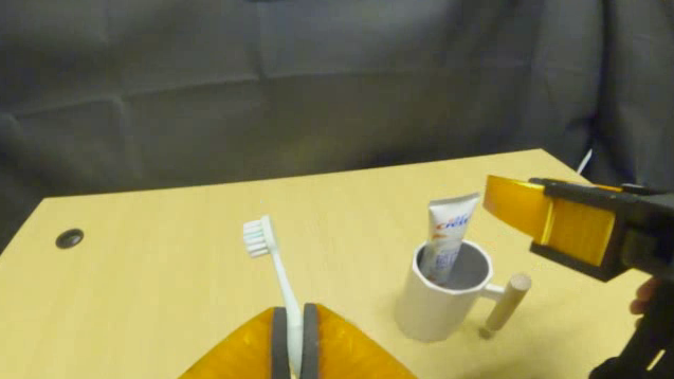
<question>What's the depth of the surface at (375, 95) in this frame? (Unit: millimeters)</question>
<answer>702mm</answer>
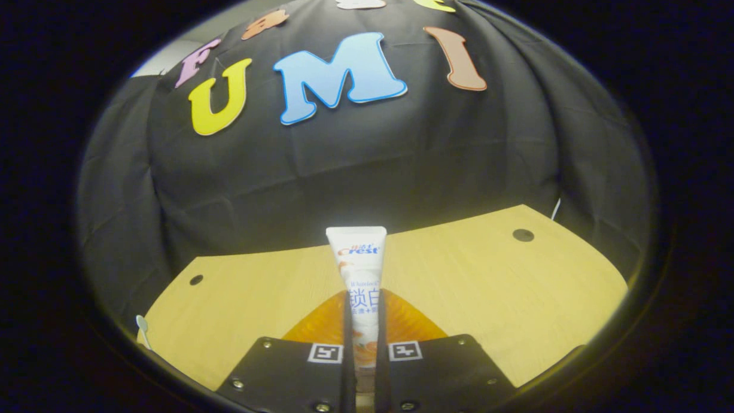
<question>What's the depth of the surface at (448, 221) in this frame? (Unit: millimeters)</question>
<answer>516mm</answer>
